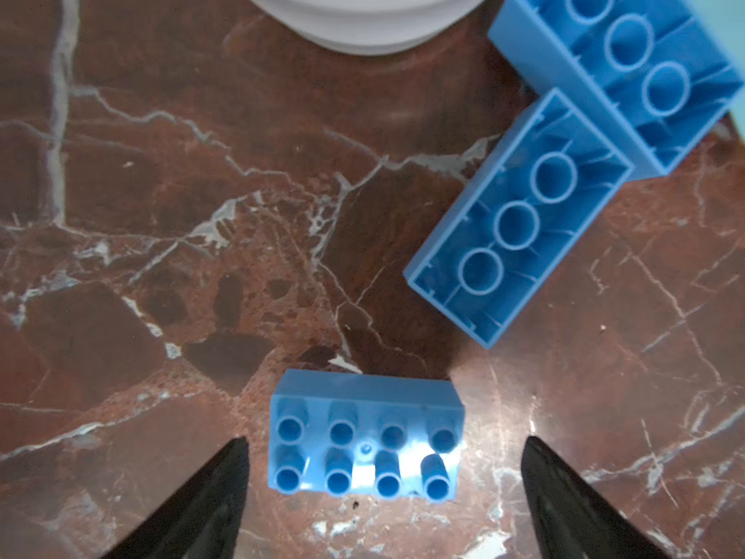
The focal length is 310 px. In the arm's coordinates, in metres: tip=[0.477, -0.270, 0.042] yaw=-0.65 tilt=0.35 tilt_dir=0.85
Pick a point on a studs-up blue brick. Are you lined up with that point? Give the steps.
Studs-up blue brick: pixel (366, 436)
Where the gripper would land: (381, 446)
Offset right in the image: about -0.005 m
Offset up in the image: about 0.003 m
Image right, in the arm's axes = (cos(yaw), sin(yaw)) = (cos(-0.65), sin(-0.65)) = (0.796, -0.605)
Image up, in the arm's axes = (-sin(yaw), cos(yaw)) = (0.605, 0.796)
Move = offset right * image right + offset up * image up = -0.005 * (0.796, -0.605) + 0.003 * (0.605, 0.796) = (-0.002, 0.005) m
New position = tip + move = (0.477, -0.270) + (-0.002, 0.005) = (0.475, -0.265) m
Distance to move = sqrt((-0.002)^2 + 0.005^2) = 0.005 m
Lined up (within 0.02 m)? 0.005 < 0.02, so yes
